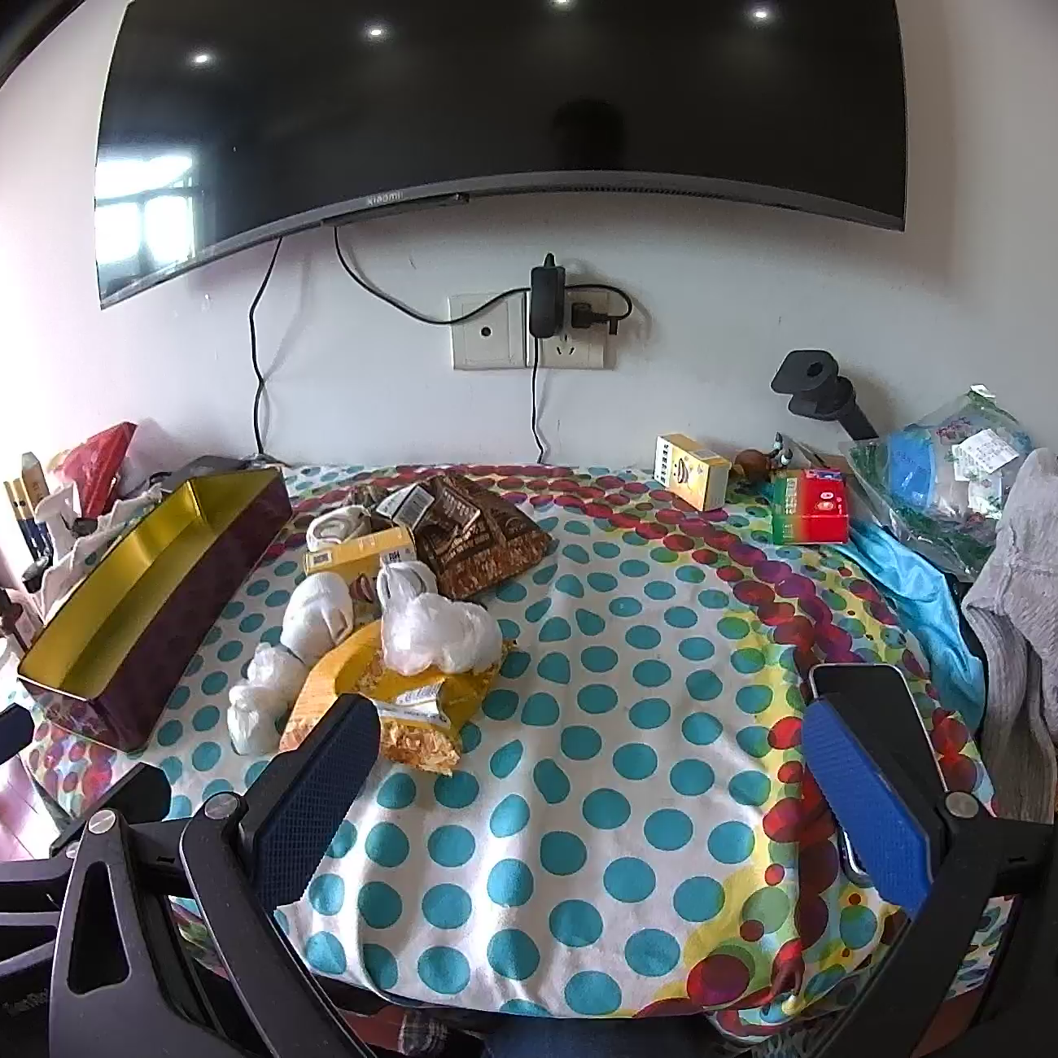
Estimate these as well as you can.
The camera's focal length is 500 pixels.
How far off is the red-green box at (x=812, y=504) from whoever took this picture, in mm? Looks like 434 mm.
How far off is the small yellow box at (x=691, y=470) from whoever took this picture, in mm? Looks like 492 mm.
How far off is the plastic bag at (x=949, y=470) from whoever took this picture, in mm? Looks like 403 mm.
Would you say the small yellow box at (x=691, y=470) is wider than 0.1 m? No.
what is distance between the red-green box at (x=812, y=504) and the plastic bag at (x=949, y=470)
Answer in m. ~0.159 m
